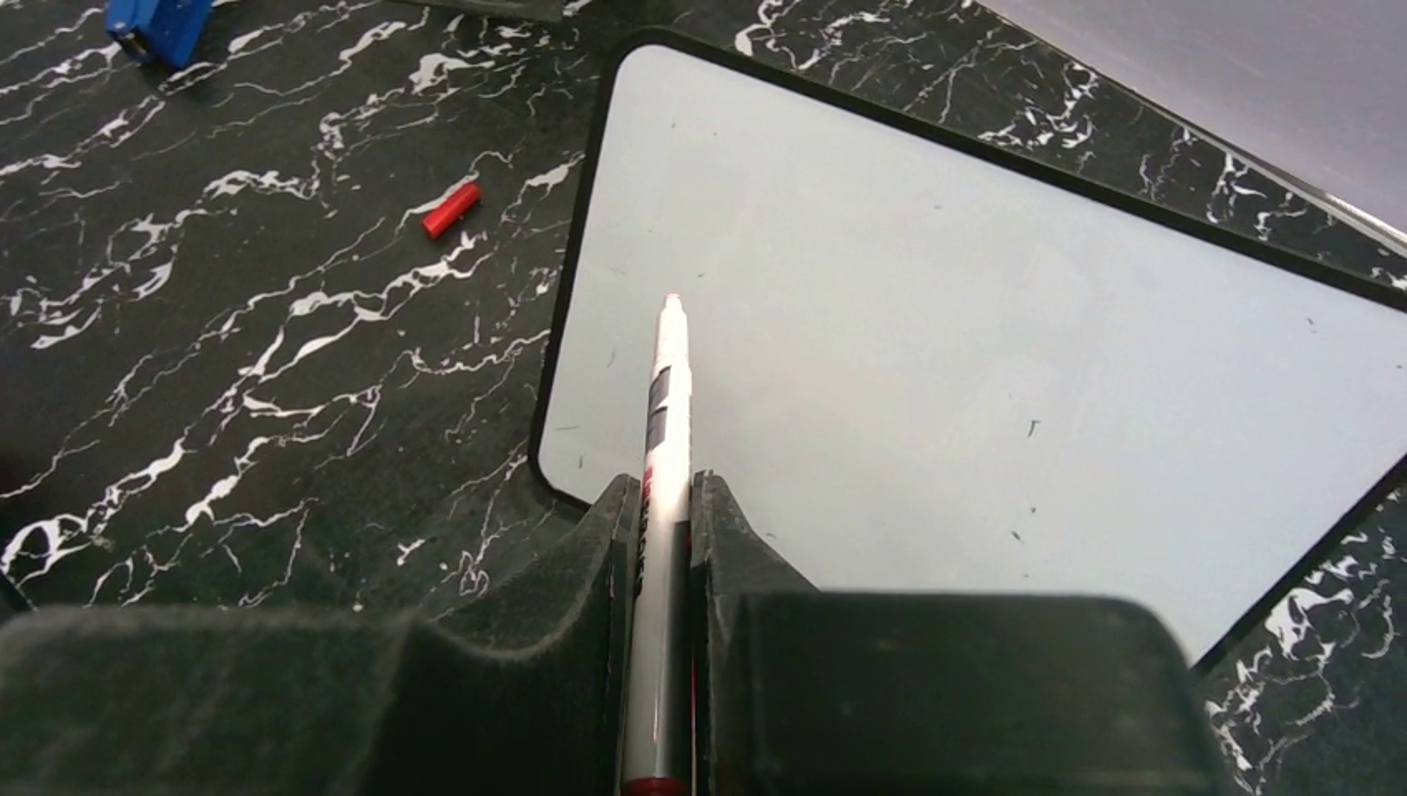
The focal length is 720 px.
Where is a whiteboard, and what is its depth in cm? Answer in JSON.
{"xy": [1047, 398], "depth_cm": 25.5}
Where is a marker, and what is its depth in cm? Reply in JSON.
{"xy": [657, 763], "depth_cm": 9.6}
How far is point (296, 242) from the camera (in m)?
0.42
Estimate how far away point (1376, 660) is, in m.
0.36
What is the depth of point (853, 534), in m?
0.30
